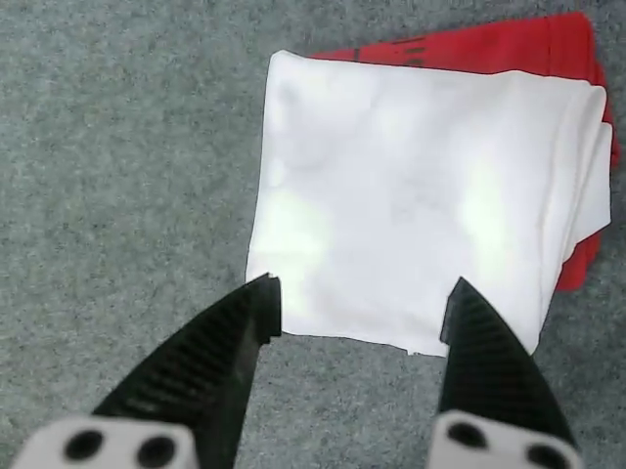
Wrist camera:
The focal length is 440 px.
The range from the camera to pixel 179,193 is 0.273m.
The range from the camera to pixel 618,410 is 0.263m.
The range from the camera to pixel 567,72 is 0.218m.
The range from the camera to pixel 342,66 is 0.222m.
